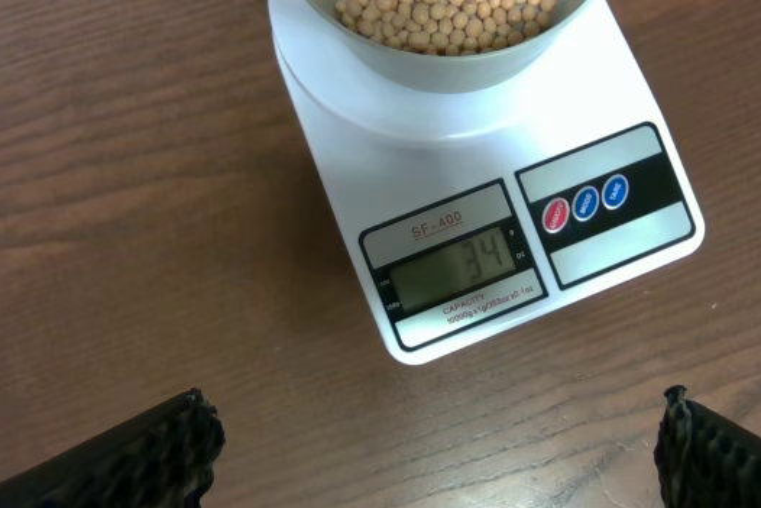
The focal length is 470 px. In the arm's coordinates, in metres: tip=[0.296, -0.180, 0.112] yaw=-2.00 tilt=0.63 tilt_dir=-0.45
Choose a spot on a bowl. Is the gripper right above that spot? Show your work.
Bowl: pixel (449, 74)
Where the gripper would land: (436, 383)
Offset right in the image ~ 0.003 m
Offset up in the image ~ 0.108 m
Image right, in the arm's axes = (cos(yaw), sin(yaw)) = (cos(-2.00), sin(-2.00)) = (-0.416, -0.909)
Image up, in the arm's axes = (-sin(yaw), cos(yaw)) = (0.909, -0.416)
Move = offset right * image right + offset up * image up = 0.003 * (-0.416, -0.909) + 0.108 * (0.909, -0.416) = (0.097, -0.048) m
Goal = tip + move = (0.296, -0.180) + (0.097, -0.048) = (0.393, -0.228) m
Distance to move = sqrt(0.097**2 + (-0.048)**2) = 0.108 m
Lined up (within 0.02 m)? 0.108 >= 0.02, so no
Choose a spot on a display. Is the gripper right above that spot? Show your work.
Display: pixel (472, 261)
Where the gripper would land: (436, 383)
Offset right in the image ~ 0.015 m
Offset up in the image ~ 0.052 m
Image right, in the arm's axes = (cos(yaw), sin(yaw)) = (cos(-2.00), sin(-2.00)) = (-0.416, -0.909)
Image up, in the arm's axes = (-sin(yaw), cos(yaw)) = (0.909, -0.416)
Move = offset right * image right + offset up * image up = 0.015 * (-0.416, -0.909) + 0.052 * (0.909, -0.416) = (0.041, -0.035) m
Goal = tip + move = (0.296, -0.180) + (0.041, -0.035) = (0.337, -0.215) m
Distance to move = sqrt(0.041**2 + (-0.035)**2) = 0.054 m
Lined up (within 0.02 m)? 0.054 >= 0.02, so no
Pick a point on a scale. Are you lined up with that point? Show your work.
Scale: pixel (511, 190)
Where the gripper would land: (436, 383)
Offset right in the image ~ 0.031 m
Offset up in the image ~ 0.083 m
Image right, in the arm's axes = (cos(yaw), sin(yaw)) = (cos(-2.00), sin(-2.00)) = (-0.416, -0.909)
Image up, in the arm's axes = (-sin(yaw), cos(yaw)) = (0.909, -0.416)
Move = offset right * image right + offset up * image up = 0.031 * (-0.416, -0.909) + 0.083 * (0.909, -0.416) = (0.063, -0.063) m
Goal = tip + move = (0.296, -0.180) + (0.063, -0.063) = (0.359, -0.243) m
Distance to move = sqrt(0.063**2 + (-0.063)**2) = 0.089 m
Lined up (within 0.02 m)? 0.089 >= 0.02, so no
